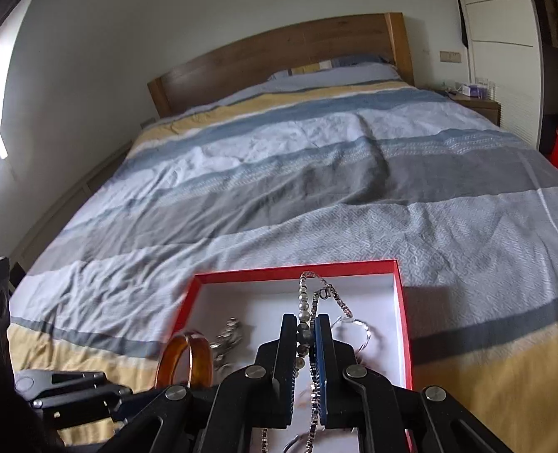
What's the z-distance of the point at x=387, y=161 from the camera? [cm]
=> 40.6 centimeters
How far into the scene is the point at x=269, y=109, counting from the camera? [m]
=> 1.122 meters
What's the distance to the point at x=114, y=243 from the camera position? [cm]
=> 49.1 centimeters
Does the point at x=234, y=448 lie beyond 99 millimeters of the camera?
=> nope
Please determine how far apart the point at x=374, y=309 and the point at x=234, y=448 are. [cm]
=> 18.8 centimeters
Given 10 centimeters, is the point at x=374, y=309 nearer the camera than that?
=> nope
